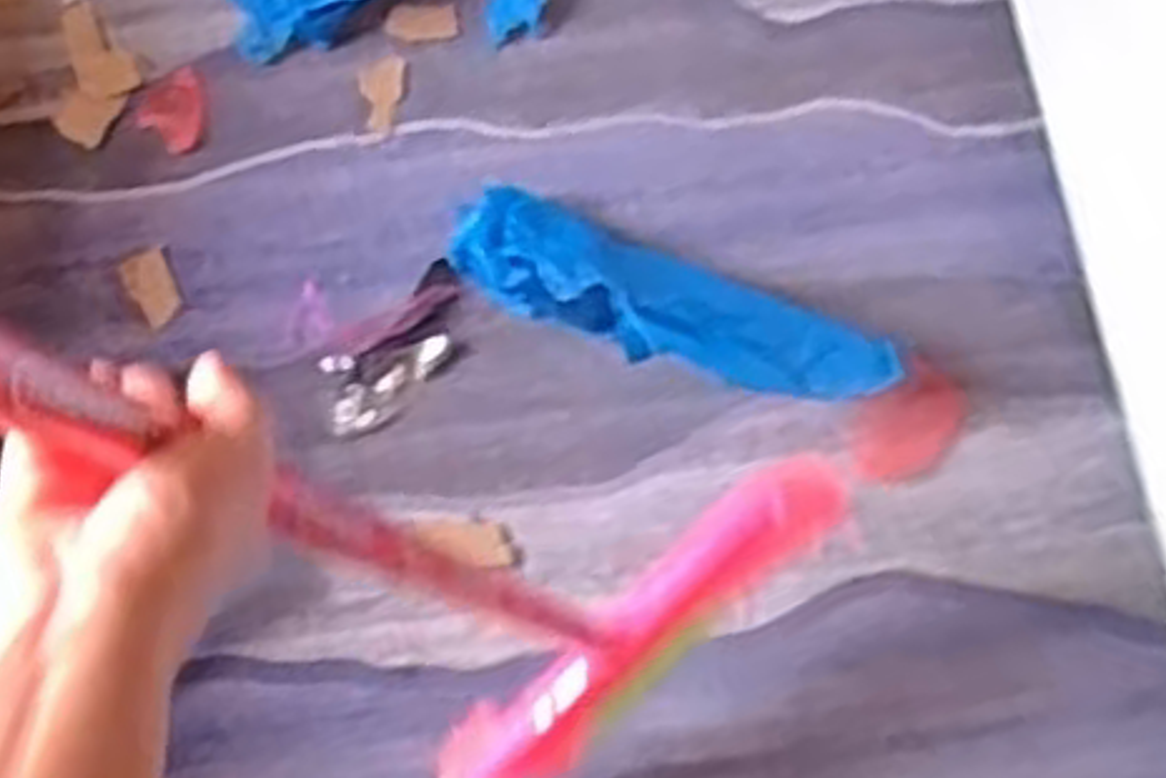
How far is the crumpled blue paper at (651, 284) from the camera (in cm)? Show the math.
Edges: (453, 225), (877, 395)
True size ≈ 36.2 cm
Apparent size = √((877 − 453)² + (395 − 225)²) = 457 px
Focal length ≈ 1580 px
Depth = focal length × true size / apparent size = 1580 × 36.2 / 457 = 125.2 cm
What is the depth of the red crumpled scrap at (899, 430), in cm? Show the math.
Edges: (854, 466), (963, 386)
True size ≈ 11.0 cm
Apparent size = √((963 − 854)² + (466 − 386)²) = 135 px
Depth = focal length × true size / apparent size = 1580 × 11.0 / 135 = 128.7 cm
